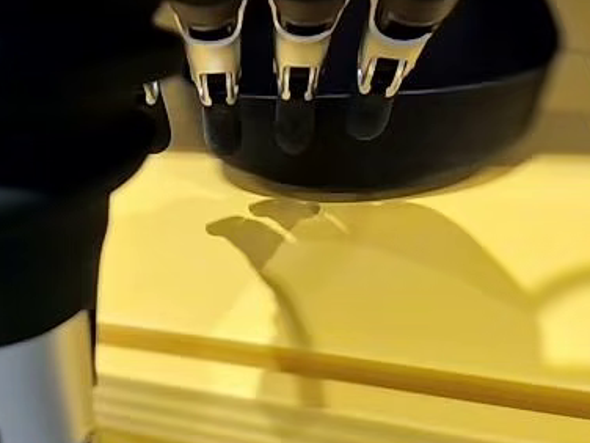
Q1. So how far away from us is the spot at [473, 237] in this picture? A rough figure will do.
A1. About 18 centimeters.

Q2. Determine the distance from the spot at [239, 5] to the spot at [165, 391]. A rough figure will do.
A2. About 11 centimeters.

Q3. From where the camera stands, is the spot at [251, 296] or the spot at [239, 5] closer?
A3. The spot at [239, 5].

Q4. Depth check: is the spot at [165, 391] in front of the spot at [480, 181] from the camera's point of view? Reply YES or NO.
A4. YES.

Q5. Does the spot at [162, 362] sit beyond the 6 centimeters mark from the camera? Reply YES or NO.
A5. YES.

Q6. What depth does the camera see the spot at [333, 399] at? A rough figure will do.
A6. About 14 centimeters.

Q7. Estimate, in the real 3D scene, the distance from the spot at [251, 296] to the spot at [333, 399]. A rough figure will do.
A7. About 5 centimeters.

